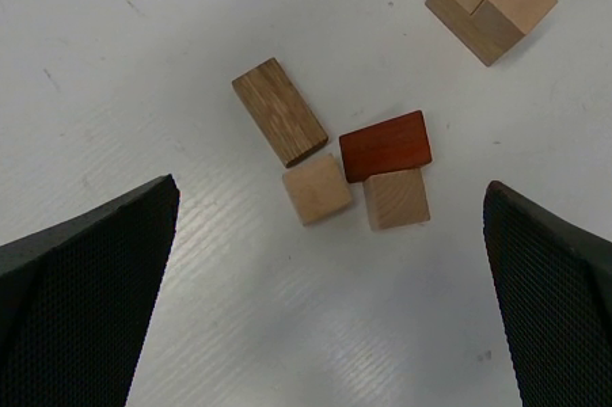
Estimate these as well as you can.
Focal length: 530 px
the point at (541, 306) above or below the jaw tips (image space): below
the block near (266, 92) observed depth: 0.312 m
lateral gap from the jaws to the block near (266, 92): left by 0.043 m
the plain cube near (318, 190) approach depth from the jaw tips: 0.076 m
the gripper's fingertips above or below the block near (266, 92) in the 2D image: below
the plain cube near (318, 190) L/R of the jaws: left
